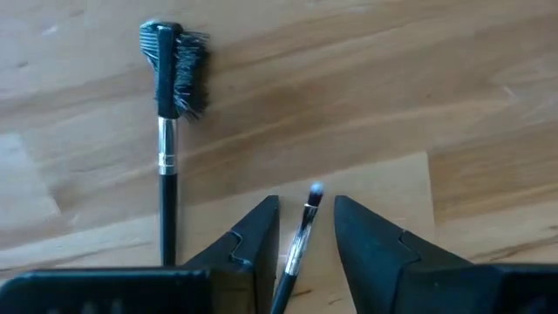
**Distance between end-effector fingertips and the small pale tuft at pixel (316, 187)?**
8 mm.

